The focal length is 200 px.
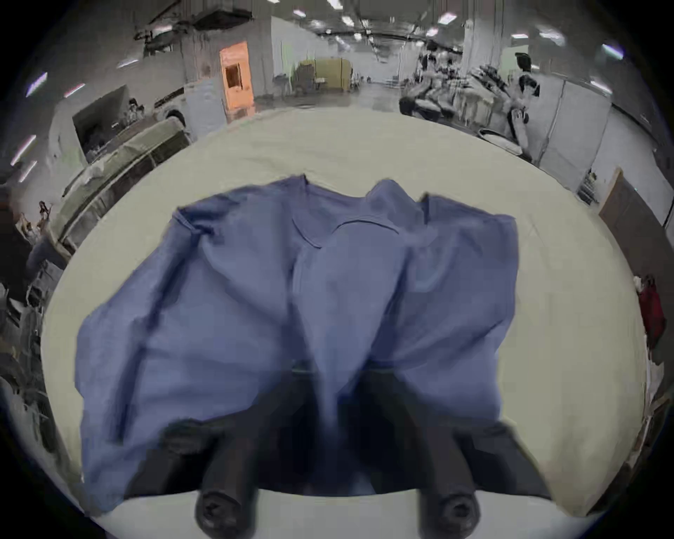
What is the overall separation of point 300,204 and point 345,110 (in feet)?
2.10

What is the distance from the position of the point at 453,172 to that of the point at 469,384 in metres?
0.31

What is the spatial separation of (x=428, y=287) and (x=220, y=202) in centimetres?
25.2

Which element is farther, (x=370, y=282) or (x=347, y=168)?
(x=347, y=168)

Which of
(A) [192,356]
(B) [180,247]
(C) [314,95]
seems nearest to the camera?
(A) [192,356]

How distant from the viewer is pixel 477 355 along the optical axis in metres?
0.12

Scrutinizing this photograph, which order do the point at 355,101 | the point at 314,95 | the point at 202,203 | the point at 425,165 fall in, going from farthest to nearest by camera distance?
the point at 314,95, the point at 355,101, the point at 425,165, the point at 202,203

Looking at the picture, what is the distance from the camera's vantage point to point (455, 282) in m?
0.15

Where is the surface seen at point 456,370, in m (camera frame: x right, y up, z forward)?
(0.088, -0.074, 0.118)

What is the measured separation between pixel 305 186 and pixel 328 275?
0.11 meters

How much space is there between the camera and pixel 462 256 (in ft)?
0.54

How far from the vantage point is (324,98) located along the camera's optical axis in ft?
13.20

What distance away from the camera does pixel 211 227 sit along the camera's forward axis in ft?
0.64

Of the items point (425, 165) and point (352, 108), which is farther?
point (352, 108)

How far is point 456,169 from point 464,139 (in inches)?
14.67

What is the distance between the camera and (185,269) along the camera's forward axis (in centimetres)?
17.3

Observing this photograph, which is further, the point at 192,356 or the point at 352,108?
the point at 352,108

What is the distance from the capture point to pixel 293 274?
16.4 cm

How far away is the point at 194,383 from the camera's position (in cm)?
11.4

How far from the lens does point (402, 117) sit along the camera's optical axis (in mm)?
566

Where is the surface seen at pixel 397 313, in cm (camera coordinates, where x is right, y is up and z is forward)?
(4.4, -3.2, 14.2)

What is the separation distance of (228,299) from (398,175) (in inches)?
9.86

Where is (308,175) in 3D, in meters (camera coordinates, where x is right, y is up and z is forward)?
(-0.037, 0.120, 0.234)
